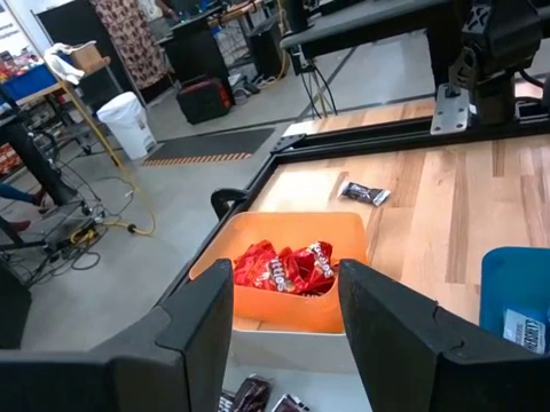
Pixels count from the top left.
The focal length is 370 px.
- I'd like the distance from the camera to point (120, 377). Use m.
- I'd say 0.036 m.
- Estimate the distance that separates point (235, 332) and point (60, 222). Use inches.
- About 130.6 in apart.
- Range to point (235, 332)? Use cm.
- The depth is 35.4 cm.
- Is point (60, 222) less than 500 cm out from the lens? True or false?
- true
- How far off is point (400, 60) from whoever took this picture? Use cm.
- Looks like 363.1 cm.
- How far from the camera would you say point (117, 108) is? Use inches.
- Roughly 146.4 in from the viewpoint.
